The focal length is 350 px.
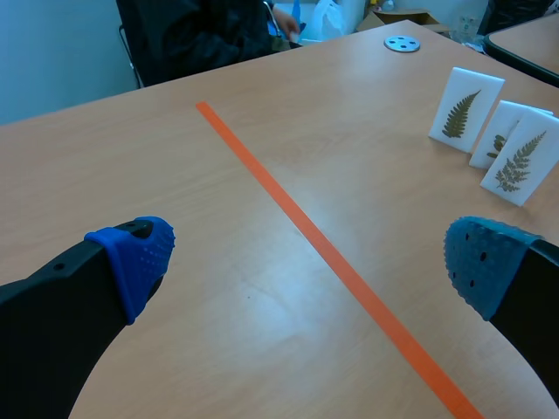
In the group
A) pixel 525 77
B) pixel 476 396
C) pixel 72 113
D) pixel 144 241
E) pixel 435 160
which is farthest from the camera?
pixel 525 77

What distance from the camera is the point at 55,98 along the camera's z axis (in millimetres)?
927

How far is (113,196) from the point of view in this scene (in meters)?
0.424

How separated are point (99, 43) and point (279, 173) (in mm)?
785

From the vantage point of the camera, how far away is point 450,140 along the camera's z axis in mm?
500

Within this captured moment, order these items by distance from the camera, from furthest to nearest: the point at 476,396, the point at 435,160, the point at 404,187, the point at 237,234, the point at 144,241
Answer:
the point at 435,160, the point at 404,187, the point at 237,234, the point at 476,396, the point at 144,241

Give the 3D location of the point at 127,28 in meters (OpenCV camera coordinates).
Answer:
(-0.370, -0.448, 0.808)

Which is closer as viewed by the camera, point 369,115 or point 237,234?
point 237,234

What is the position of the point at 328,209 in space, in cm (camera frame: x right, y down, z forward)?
(5.6, -0.8, 41.5)

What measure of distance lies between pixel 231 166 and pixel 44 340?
0.405 m

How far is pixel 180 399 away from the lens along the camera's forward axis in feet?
0.925

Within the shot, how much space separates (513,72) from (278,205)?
0.571m

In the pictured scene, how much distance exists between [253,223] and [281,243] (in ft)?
0.144

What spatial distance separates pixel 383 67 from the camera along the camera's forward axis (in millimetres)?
644

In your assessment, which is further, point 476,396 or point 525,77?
point 525,77

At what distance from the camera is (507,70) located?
659 millimetres

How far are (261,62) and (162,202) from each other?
37.1 centimetres

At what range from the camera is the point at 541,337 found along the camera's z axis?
0.269 feet

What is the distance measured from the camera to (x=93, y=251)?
0.081m

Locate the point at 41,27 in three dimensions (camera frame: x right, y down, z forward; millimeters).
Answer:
(-578, -454, 816)

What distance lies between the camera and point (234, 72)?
0.617 m

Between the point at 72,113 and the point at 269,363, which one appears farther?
the point at 72,113

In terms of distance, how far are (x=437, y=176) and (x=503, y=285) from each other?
1.331ft
